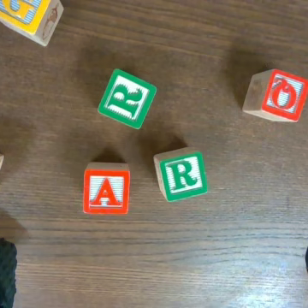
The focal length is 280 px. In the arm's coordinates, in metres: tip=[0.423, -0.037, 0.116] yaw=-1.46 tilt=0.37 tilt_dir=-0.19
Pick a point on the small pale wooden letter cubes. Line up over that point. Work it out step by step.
Small pale wooden letter cubes: at (180, 174)
Going straight down, the gripper lands at: (133, 180)
Offset right in the image: about 0.030 m
Offset up in the image: about 0.010 m
Image right, in the arm's axes = (cos(yaw), sin(yaw)) = (cos(-1.46), sin(-1.46)) = (0.111, -0.994)
Image up, in the arm's axes = (-sin(yaw), cos(yaw)) = (0.994, 0.111)
Move = offset right * image right + offset up * image up = 0.030 * (0.111, -0.994) + 0.010 * (0.994, 0.111) = (0.013, -0.029) m
Target = tip + move = (0.423, -0.037) + (0.013, -0.029) = (0.436, -0.066) m
Distance to move = sqrt(0.013^2 + (-0.029)^2) = 0.032 m
Lined up before moving (within 0.02 m)? 0.032 >= 0.02, so no
